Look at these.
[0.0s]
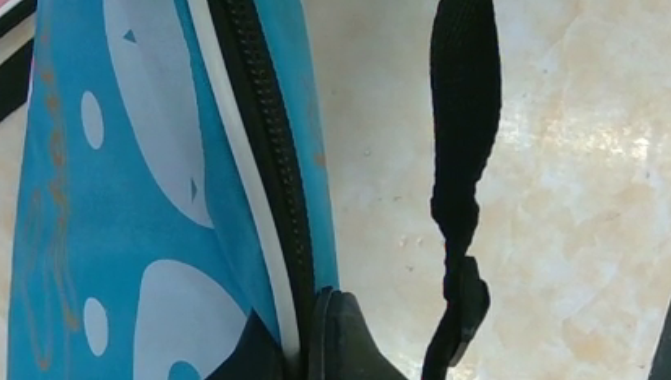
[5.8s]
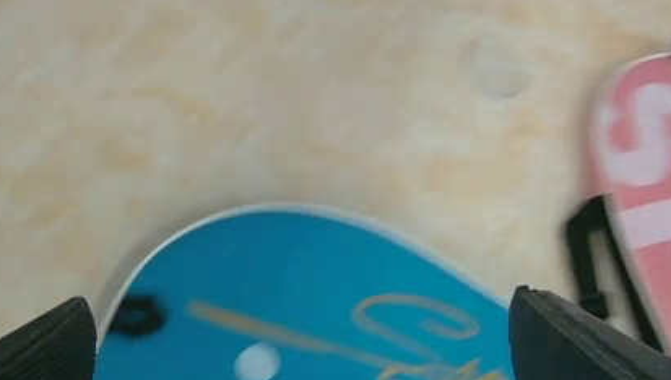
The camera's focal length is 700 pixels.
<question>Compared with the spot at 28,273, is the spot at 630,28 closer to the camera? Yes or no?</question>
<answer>No.</answer>
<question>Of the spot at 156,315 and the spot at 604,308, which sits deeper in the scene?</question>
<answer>The spot at 604,308.</answer>
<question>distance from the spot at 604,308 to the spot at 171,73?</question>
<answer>0.332 m.</answer>
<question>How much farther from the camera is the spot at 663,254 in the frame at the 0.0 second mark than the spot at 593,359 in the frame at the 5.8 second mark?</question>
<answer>0.188 m.</answer>
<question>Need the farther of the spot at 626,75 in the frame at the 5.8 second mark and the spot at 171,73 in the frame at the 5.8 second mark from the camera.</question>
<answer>The spot at 626,75 in the frame at the 5.8 second mark.</answer>
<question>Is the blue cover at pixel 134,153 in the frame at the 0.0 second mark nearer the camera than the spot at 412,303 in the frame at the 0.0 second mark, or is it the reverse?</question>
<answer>The blue cover at pixel 134,153 in the frame at the 0.0 second mark.</answer>
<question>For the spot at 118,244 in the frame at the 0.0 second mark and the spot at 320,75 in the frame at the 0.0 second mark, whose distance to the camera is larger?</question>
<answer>The spot at 320,75 in the frame at the 0.0 second mark.</answer>
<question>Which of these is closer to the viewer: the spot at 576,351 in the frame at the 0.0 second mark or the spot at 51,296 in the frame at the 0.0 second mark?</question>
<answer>The spot at 51,296 in the frame at the 0.0 second mark.</answer>
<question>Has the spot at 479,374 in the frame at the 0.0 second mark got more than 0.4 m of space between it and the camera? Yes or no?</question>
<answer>No.</answer>
